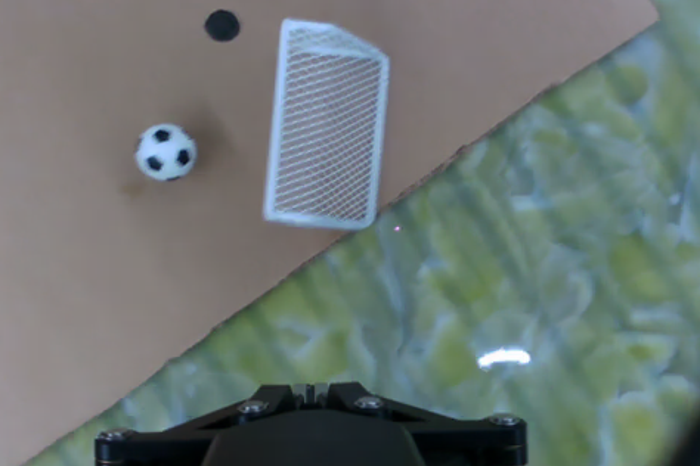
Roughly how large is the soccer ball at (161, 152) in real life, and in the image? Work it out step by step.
Actual span ≈ 3.5 cm
Edges: (136, 152), (195, 152)
Span in pixels = 195 - 136 = 59 px
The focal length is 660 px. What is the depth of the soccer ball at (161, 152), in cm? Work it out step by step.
Distance from the camera = focal length × actual span / span in pixels = 660 × 3.5 / 59 = 39.2 cm
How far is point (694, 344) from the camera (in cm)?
42.3
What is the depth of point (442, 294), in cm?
43.3
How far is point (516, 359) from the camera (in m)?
0.430
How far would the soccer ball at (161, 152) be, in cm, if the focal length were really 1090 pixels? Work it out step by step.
Distance from the camera = focal length × actual span / span in pixels = 1090 × 3.5 / 59 = 64.7 cm
